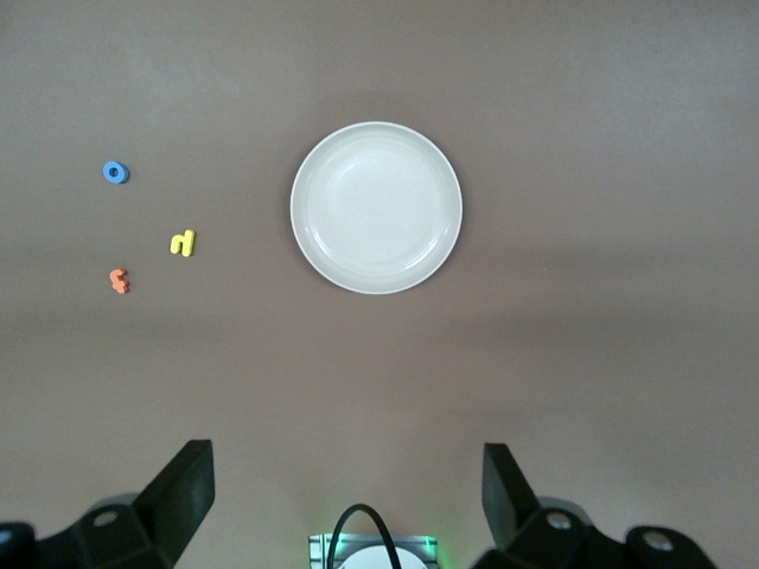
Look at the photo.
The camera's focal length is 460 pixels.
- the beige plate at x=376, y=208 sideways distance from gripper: Right: 0.7 cm
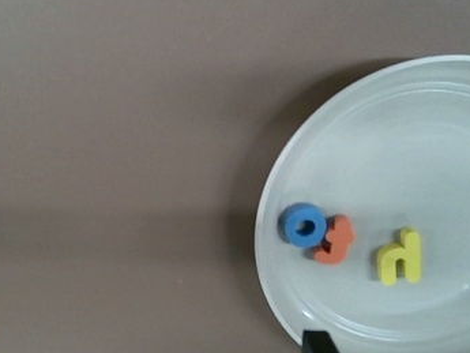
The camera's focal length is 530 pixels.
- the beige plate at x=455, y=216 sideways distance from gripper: Right: 17.1 cm
